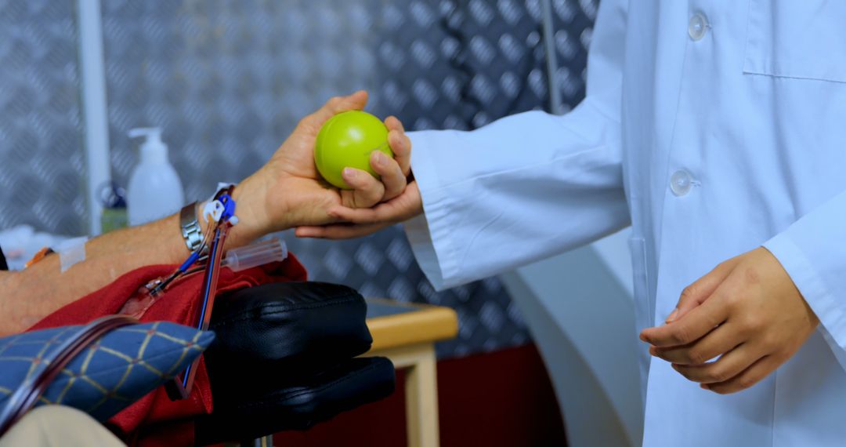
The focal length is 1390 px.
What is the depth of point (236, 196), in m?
1.31
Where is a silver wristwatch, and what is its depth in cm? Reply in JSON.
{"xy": [190, 227], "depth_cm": 127.3}
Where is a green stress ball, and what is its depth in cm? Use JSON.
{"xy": [349, 145], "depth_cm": 125.5}
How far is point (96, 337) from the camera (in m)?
0.91
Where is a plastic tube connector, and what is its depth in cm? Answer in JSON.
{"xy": [255, 255], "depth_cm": 123.5}
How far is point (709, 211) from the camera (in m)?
1.13
